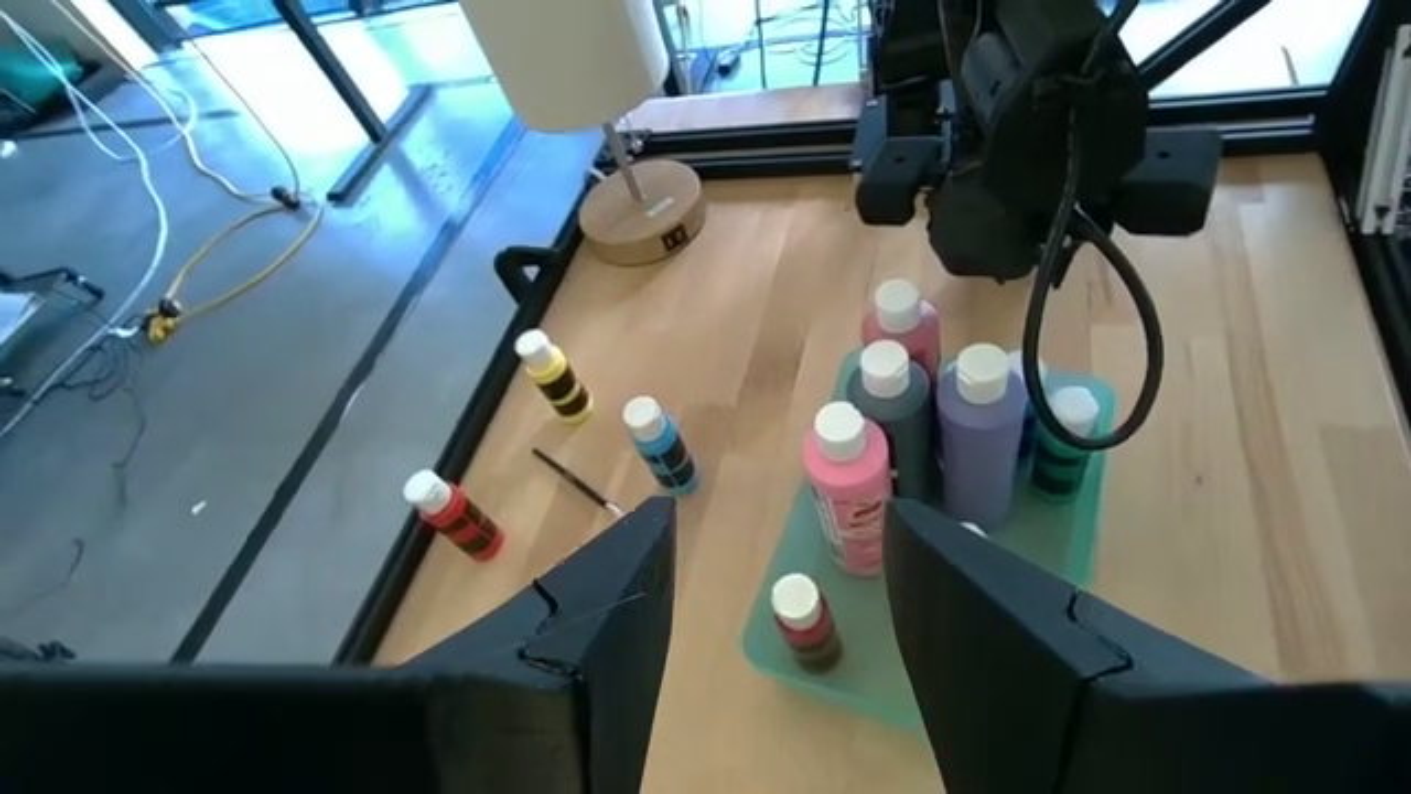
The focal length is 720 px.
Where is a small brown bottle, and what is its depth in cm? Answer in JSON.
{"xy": [805, 625], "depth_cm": 41.2}
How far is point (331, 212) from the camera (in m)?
2.723
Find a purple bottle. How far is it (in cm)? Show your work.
Position in the image: (982, 404)
Edge pixels: (942, 436), (1019, 436)
Apparent span = 1019 - 942 = 77 px
Physical span ~ 4.3 cm
Depth = focal length * physical span / apparent span = 720 * 4.3 / 77 = 40.2 cm
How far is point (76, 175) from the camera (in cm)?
350.0
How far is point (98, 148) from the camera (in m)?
3.623
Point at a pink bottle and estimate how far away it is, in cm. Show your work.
Position in the image: (845, 444)
Edge pixels: (814, 491), (888, 485)
Apparent span = sqrt((888 - 814)**2 + (491 - 485)**2) = 74 px
Physical span ~ 4.4 cm
Depth = focal length * physical span / apparent span = 720 * 4.4 / 74 = 42.8 cm
